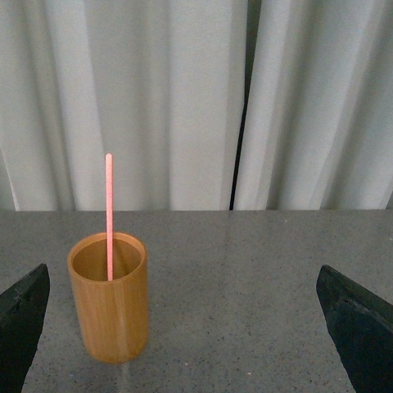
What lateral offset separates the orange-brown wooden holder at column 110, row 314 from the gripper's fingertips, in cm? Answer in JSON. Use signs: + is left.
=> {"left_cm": 4.8}
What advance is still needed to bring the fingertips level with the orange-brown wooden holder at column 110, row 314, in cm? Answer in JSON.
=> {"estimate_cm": 14.6}
